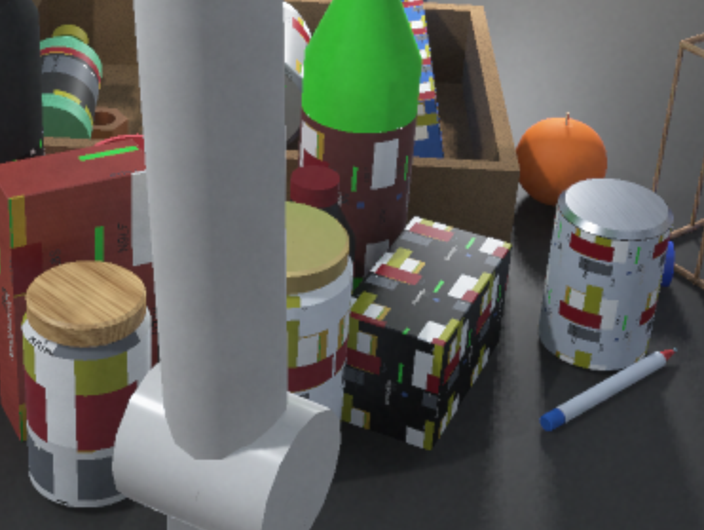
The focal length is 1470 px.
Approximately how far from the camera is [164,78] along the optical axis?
1.759 ft

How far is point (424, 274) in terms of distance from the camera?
924 millimetres

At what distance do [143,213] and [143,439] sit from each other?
20.9 cm

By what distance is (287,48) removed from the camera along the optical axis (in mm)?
1175

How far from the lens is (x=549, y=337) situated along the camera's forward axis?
98.9 centimetres

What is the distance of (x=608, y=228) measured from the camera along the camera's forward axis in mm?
926

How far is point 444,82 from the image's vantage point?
133.0 centimetres

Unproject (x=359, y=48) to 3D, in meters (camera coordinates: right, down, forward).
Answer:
(0.005, -0.134, 0.902)

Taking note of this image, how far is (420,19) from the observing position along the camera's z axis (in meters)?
1.229

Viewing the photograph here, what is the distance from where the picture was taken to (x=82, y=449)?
31.96 inches

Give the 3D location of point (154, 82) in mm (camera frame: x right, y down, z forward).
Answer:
(-73, -67, 541)
